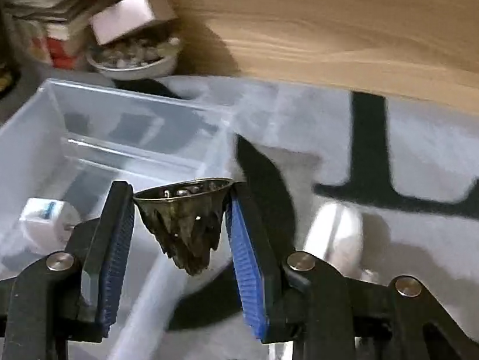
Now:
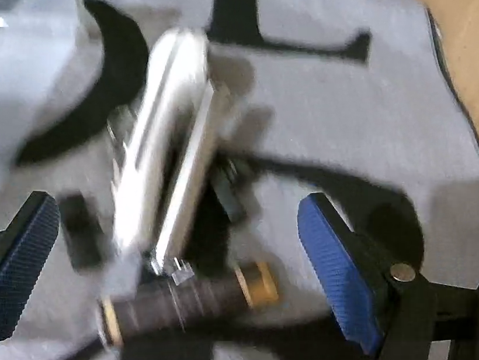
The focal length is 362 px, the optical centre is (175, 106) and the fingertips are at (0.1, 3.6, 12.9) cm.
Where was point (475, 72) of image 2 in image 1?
out of view
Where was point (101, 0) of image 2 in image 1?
[240, 137]
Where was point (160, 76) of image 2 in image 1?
[324, 251]
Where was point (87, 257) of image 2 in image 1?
out of view
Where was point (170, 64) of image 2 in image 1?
[332, 239]
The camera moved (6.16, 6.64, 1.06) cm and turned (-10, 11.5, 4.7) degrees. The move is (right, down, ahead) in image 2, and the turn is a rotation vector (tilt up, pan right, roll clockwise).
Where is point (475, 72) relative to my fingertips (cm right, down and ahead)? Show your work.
Same point in image 1: out of view, so can't triangulate
Depth ≈ 21.0 cm
Right of the camera ≈ 23.5 cm
Down from the camera ≈ -2.7 cm
Offset = (right, down, depth) − fingertips = (23.5, -2.7, 21.0) − (0.1, 3.6, 12.9) = (23.4, -6.3, 8.1) cm
Would the fingertips close on that exact spot? no
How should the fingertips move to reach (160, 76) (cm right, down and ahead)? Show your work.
Same point in image 1: (324, 251)
Lens distortion: too large to triangulate
Depth ≈ 20.8 cm
Right of the camera = (x − centre x) × depth ÷ focal length = (160 − 175) × 20.8 ÷ 362 = -0.9 cm
Down from the camera = (y − centre y) × depth ÷ focal length = (76 − 106) × 20.8 ÷ 362 = -1.7 cm
Offset = (right, down, depth) − fingertips = (-0.9, -1.7, 20.8) − (0.1, 3.6, 12.9) = (-1.0, -5.3, 7.9) cm
Would the fingertips close on that exact spot? no
